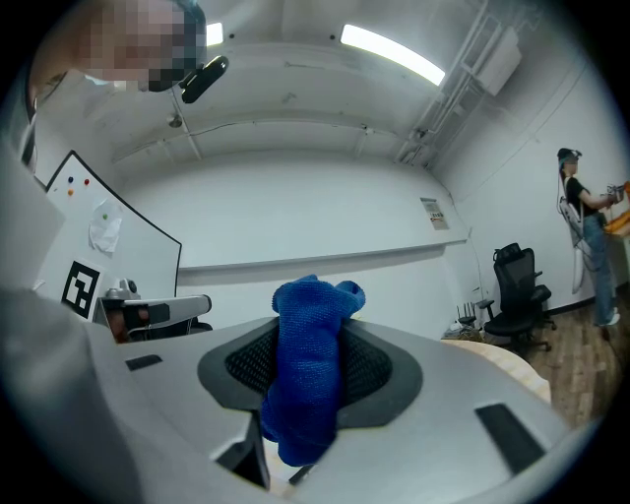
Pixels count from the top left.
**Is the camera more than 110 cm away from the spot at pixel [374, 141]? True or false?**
true

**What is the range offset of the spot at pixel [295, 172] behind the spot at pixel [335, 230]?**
Something like 24 cm.

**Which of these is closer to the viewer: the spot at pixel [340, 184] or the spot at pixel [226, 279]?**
The spot at pixel [226, 279] is nearer.

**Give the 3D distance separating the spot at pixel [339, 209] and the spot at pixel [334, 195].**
Estimated: 20 cm.

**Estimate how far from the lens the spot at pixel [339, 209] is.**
That's 157 cm.

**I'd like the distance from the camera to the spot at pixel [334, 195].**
Depth: 164 cm.

